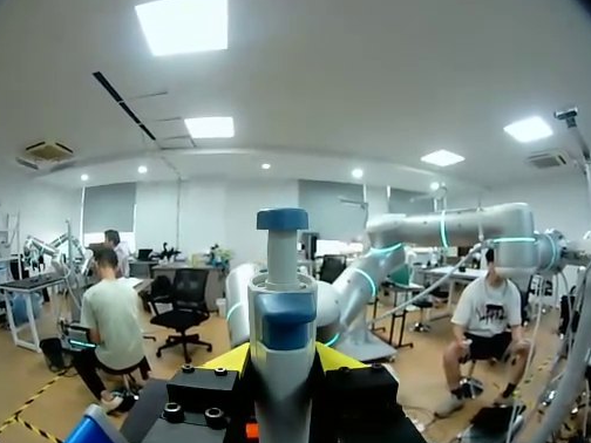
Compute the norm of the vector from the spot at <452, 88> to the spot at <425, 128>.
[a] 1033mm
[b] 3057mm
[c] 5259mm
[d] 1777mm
a
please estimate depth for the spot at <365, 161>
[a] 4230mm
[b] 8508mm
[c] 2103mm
a
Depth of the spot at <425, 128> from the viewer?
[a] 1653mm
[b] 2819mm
b
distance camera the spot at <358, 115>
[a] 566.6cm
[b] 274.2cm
b
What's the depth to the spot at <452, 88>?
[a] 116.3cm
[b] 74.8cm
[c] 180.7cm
c
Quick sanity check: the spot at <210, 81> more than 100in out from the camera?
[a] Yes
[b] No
b
